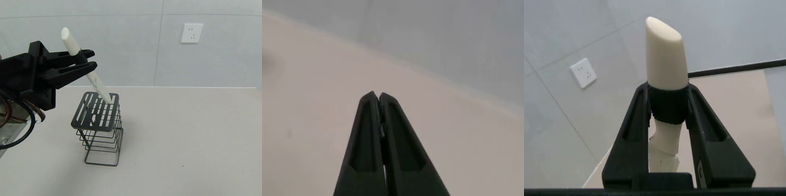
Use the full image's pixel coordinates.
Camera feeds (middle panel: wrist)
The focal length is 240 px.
Give me the depth of the spot at pixel x=315, y=91. Answer: It's 38.9 cm away.
How far is the spot at pixel x=268, y=96 from where the picture was taken? Answer: 34.2 cm or so.
In this picture, how far from the camera is the spot at pixel x=330, y=99? Answer: Looks like 39.1 cm.
